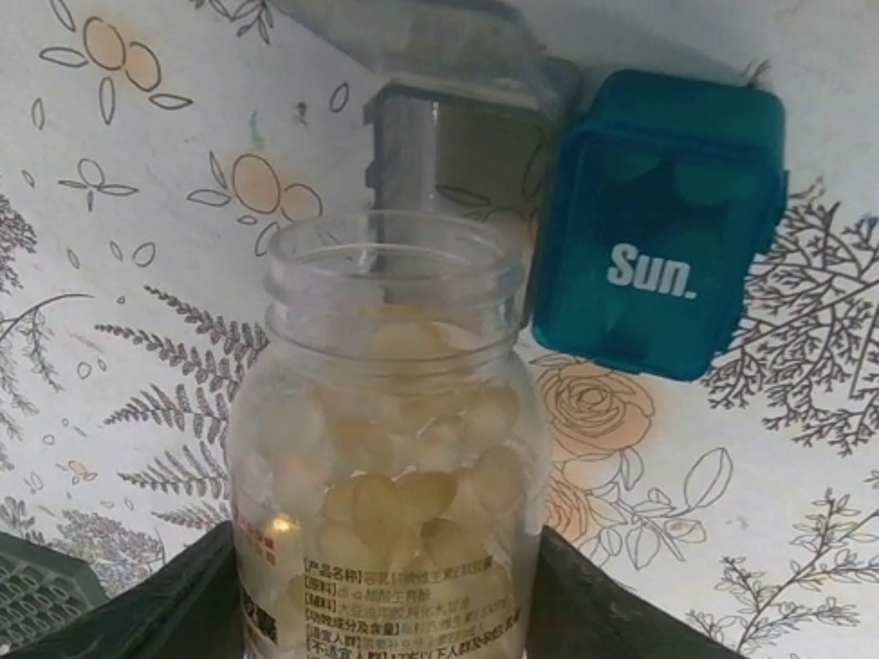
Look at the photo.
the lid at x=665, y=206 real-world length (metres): 0.042
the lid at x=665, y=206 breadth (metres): 0.029
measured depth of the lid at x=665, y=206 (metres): 0.101
